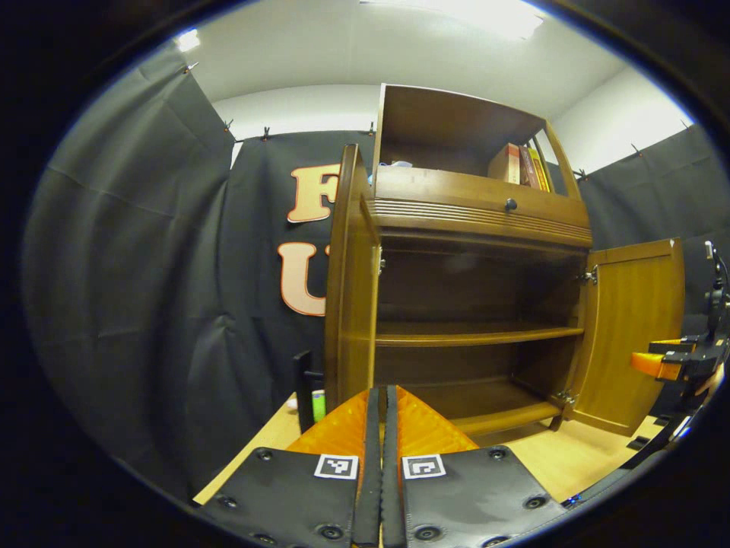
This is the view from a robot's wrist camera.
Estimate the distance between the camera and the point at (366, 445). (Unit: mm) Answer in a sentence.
From the viewpoint of this photo, the point at (366, 445) is 72mm away.
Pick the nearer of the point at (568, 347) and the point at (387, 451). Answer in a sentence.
In the depth comparison of the point at (568, 347) and the point at (387, 451), the closer one is the point at (387, 451).
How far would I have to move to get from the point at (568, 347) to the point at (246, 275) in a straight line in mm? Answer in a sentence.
From the point at (568, 347) to the point at (246, 275) it is 1162mm.
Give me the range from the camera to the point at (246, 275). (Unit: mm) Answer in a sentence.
The image puts the point at (246, 275) at a depth of 931mm.
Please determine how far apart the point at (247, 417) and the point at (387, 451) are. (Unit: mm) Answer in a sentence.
The vector from the point at (247, 417) to the point at (387, 451) has a length of 1071mm.
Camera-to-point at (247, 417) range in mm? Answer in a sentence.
The point at (247, 417) lies at roughly 777mm from the camera.
